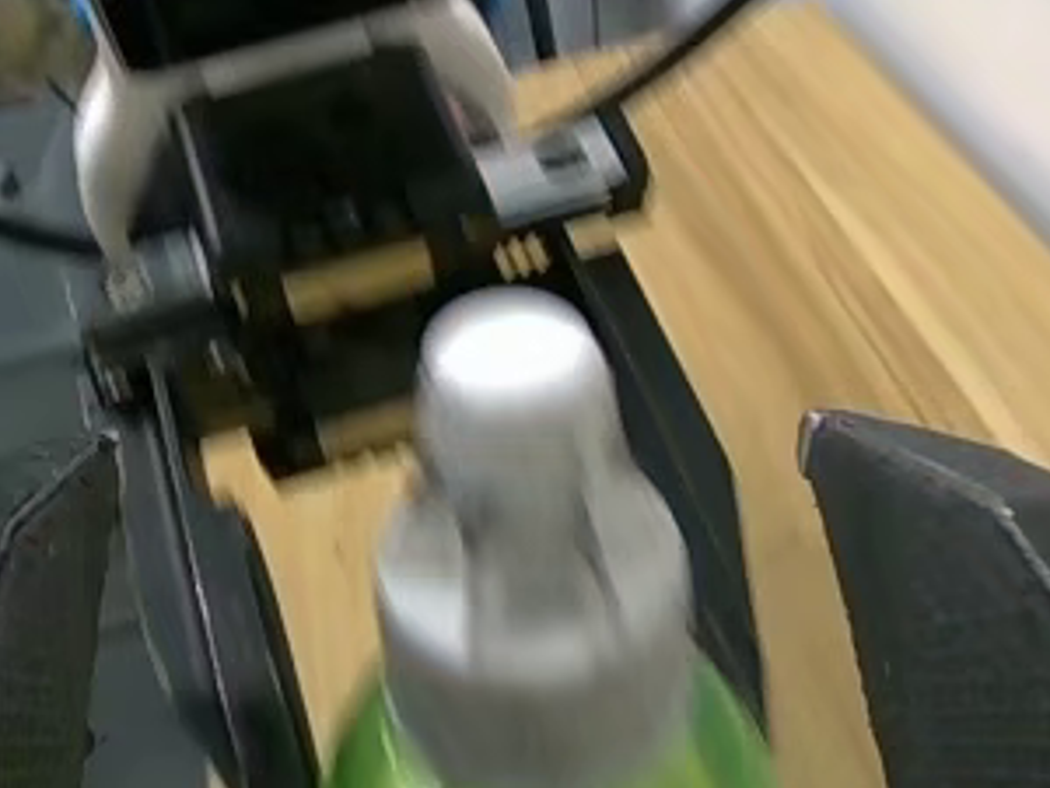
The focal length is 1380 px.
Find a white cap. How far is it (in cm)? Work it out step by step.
Location: (540, 656)
Endpoints: (379, 563), (679, 540)
Size in the image = √((679 − 379)² + (563 − 540)²) = 301 px
Actual size ≈ 2.4 cm
Depth = focal length × actual size / size in the image = 1380 × 2.4 / 301 = 11.0 cm
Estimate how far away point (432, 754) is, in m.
0.121
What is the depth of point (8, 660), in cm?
7.4
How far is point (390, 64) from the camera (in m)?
0.178
